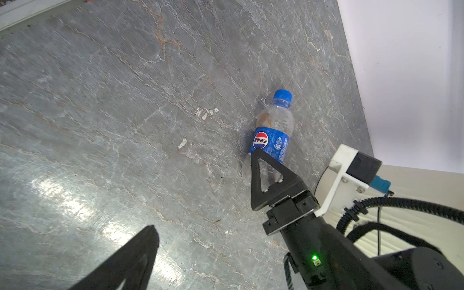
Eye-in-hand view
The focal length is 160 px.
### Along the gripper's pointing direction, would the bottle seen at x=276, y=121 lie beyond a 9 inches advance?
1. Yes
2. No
2

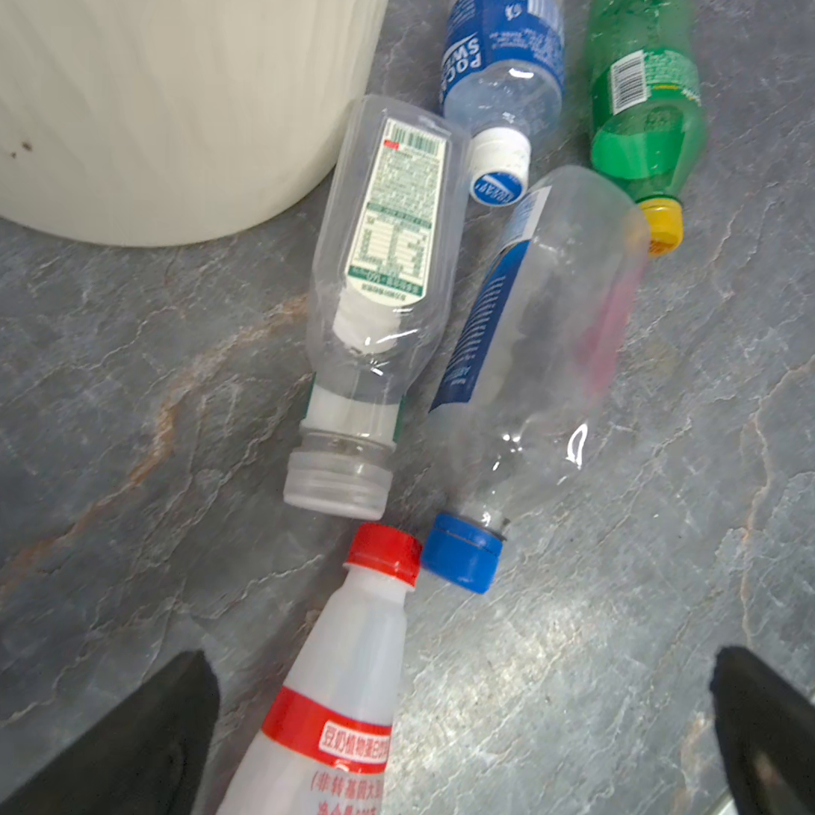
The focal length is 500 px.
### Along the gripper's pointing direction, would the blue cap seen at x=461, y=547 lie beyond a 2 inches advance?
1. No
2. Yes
2

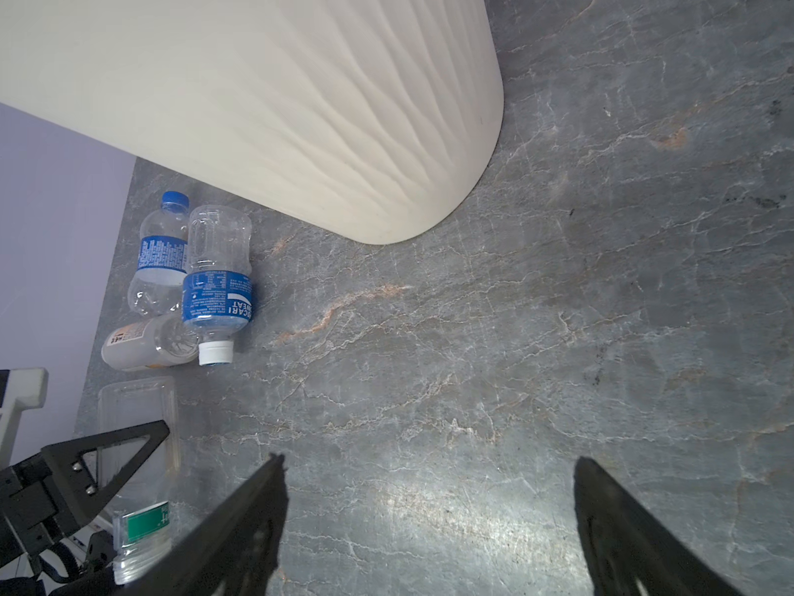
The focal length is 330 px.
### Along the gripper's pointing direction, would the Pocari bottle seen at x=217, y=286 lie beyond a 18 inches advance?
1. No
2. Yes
1

